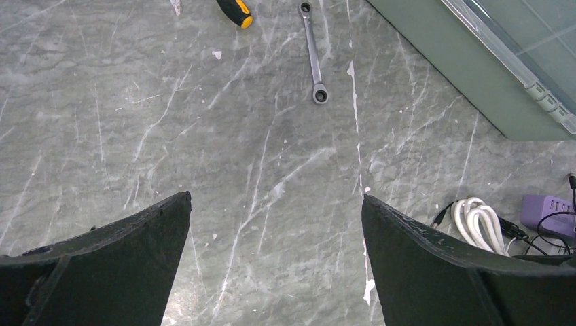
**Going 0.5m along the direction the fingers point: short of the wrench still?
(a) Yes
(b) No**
(b) No

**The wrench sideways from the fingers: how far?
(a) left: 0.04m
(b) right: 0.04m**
(b) right: 0.04m

